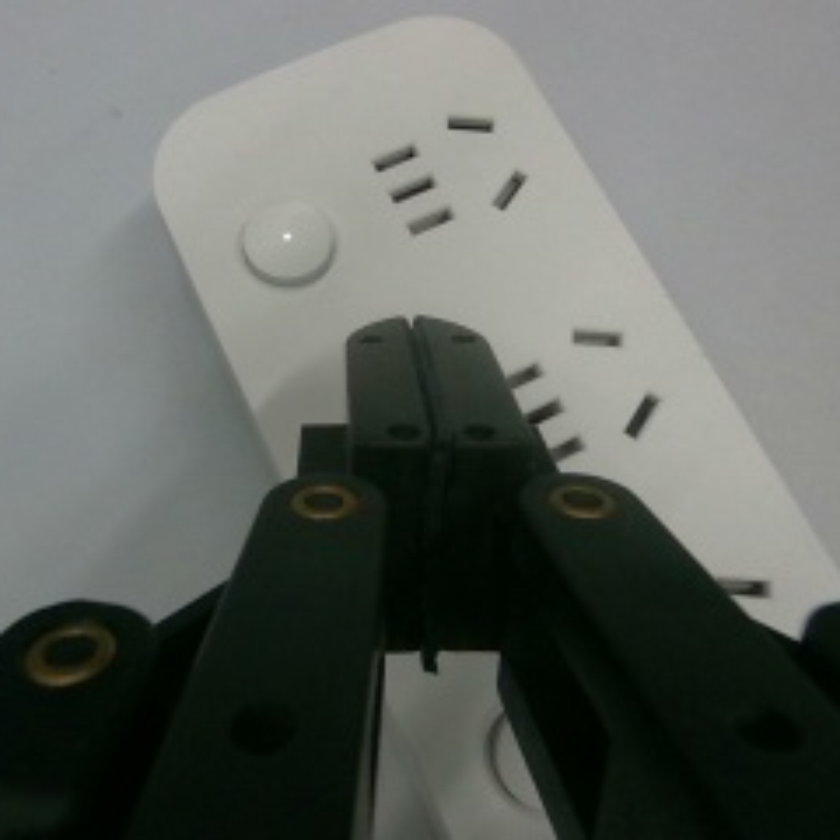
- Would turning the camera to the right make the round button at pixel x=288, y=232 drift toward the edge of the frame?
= yes
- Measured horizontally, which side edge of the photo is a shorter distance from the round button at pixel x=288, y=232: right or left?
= left
